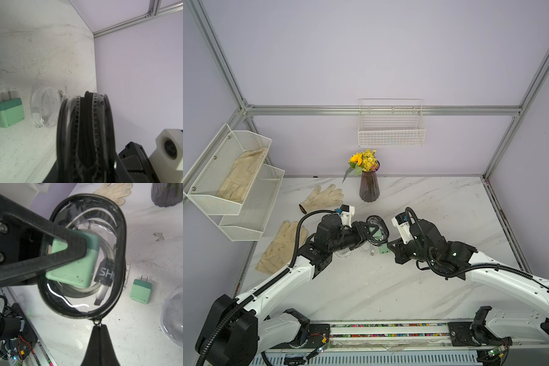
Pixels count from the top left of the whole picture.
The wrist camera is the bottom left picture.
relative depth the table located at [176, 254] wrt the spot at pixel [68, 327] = -3 inches
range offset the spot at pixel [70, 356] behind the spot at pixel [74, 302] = 7 inches
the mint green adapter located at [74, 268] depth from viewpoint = 4 inches
